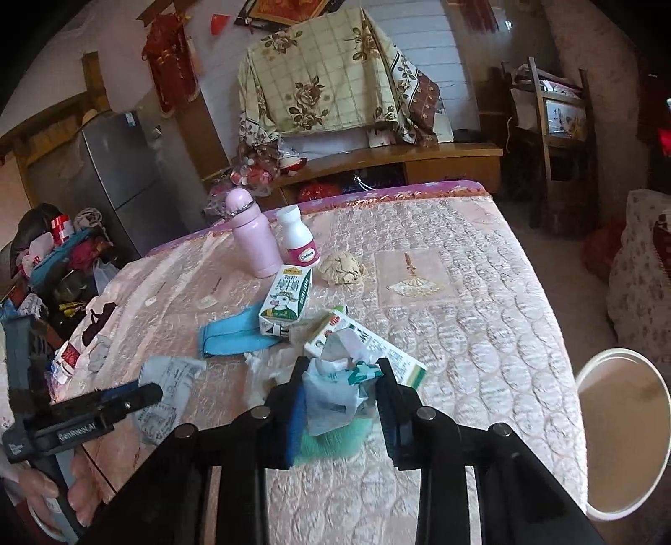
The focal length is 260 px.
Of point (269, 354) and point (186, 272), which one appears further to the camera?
point (186, 272)

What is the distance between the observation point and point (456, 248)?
0.374 metres

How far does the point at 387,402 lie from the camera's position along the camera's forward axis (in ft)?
0.298

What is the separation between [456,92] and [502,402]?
1640 millimetres

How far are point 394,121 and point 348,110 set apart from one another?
0.276 meters

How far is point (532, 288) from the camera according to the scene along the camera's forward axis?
0.268 metres

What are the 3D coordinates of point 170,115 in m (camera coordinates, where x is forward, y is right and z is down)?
(1.338, -1.357, -1.445)

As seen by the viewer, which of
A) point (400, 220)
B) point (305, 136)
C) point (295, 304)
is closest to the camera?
point (295, 304)

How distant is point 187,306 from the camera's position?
0.472 meters

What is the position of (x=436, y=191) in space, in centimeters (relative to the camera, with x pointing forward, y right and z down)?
(55.9, 23.5, -25.2)

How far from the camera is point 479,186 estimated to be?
1.760ft

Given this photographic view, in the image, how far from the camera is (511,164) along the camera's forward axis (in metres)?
1.119

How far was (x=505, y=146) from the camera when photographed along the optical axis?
110.6 centimetres

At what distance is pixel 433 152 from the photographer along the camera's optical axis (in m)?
1.101

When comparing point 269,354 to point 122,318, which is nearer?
point 269,354

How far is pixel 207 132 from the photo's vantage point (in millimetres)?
1468

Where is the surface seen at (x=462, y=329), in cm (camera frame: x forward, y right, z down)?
(26.2, 13.7, 3.8)

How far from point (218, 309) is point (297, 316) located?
8.56 inches

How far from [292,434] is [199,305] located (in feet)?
1.538

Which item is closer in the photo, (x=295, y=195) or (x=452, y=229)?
(x=452, y=229)

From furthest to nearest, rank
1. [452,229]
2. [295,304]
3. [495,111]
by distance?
[495,111], [452,229], [295,304]

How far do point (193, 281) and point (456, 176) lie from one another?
4.162 feet

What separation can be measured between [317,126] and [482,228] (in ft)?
4.346
